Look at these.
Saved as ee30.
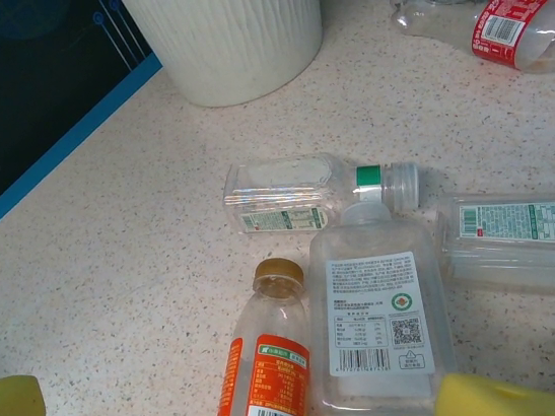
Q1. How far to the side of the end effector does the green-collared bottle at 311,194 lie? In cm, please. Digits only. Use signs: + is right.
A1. +6.4

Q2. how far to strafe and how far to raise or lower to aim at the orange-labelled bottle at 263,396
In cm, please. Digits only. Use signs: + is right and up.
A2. [+1.7, -11.7]

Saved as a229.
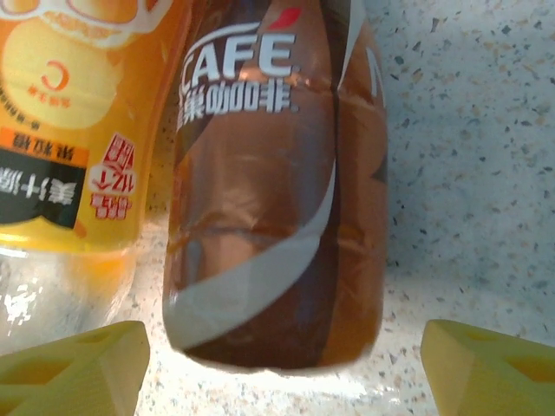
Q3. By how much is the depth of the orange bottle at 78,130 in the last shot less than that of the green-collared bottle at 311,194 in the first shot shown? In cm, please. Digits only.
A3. 23.2

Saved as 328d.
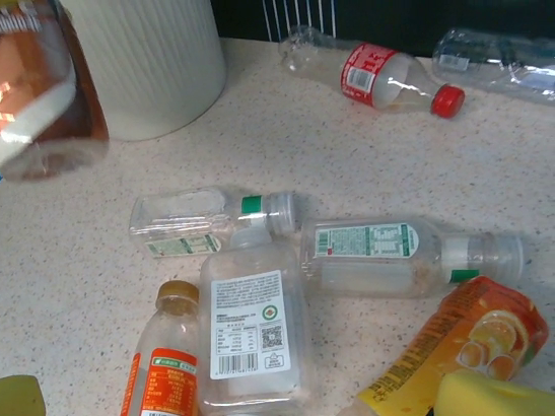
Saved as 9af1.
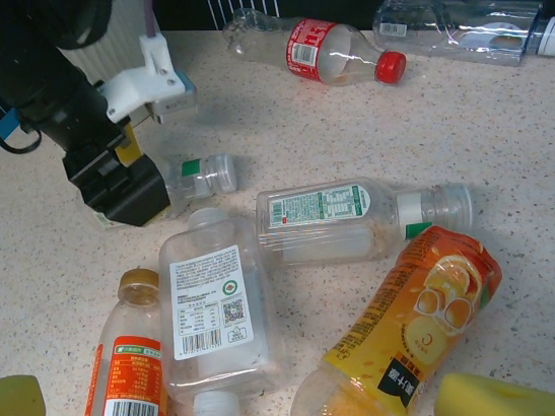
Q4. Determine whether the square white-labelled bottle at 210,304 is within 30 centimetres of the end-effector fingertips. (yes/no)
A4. Yes

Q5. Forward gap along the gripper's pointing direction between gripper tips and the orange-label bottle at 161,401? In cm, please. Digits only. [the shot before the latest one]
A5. 13.7

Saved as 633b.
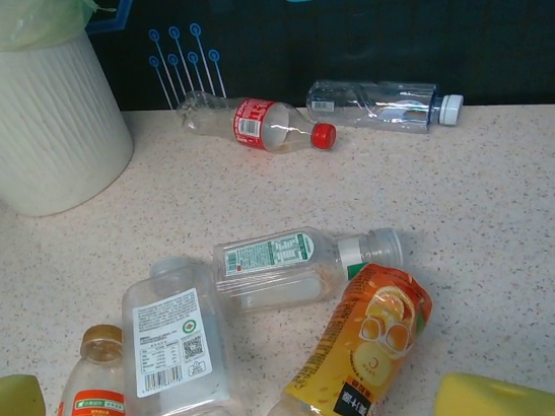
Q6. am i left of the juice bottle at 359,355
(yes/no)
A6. Yes

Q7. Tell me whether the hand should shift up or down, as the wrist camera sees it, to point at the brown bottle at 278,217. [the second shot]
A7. up

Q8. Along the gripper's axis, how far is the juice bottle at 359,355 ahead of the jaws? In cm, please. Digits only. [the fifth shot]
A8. 13.7

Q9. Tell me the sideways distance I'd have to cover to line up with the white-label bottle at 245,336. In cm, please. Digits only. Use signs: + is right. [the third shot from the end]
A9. +0.9

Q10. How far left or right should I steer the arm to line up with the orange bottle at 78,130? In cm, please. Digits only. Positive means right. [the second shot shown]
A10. -5.8

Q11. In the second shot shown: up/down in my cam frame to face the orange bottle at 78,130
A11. up

